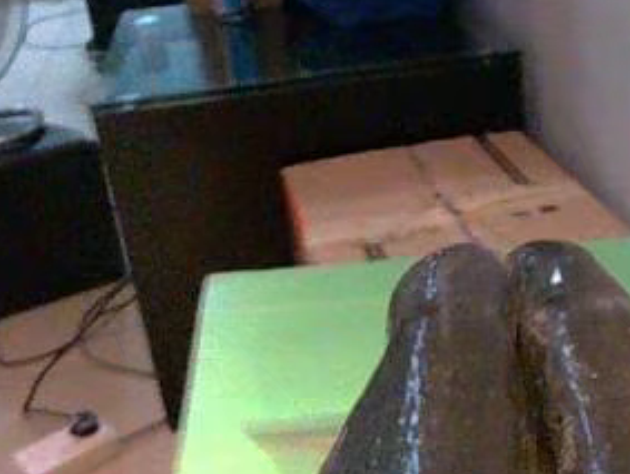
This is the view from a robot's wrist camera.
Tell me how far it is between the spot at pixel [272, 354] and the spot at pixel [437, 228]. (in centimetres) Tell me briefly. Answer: Looks like 31 cm.
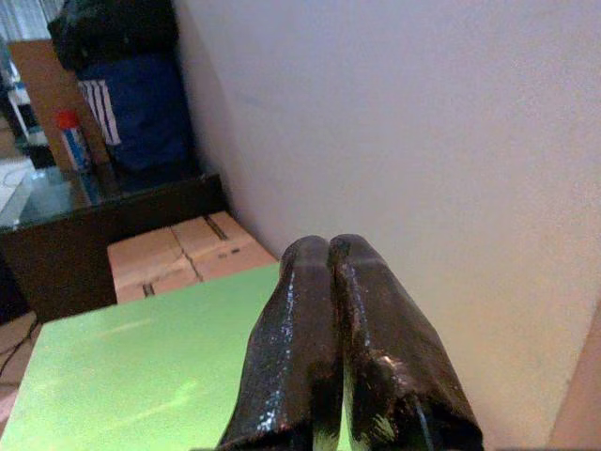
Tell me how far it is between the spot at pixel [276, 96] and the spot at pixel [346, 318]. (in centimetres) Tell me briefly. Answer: Looks like 59 cm.
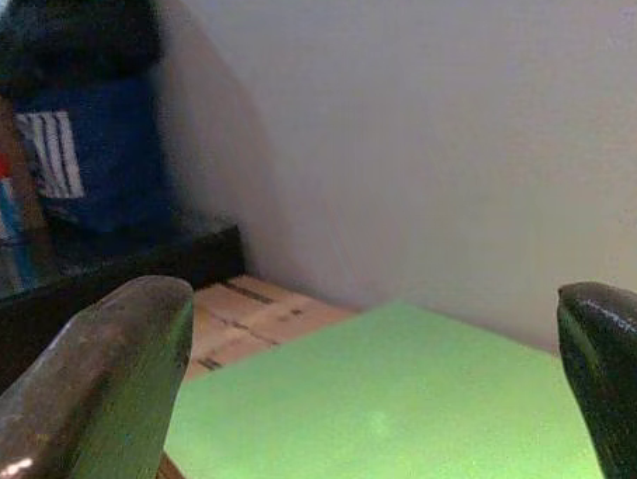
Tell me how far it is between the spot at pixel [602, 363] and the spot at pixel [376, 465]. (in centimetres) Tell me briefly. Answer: Looks like 51 cm.
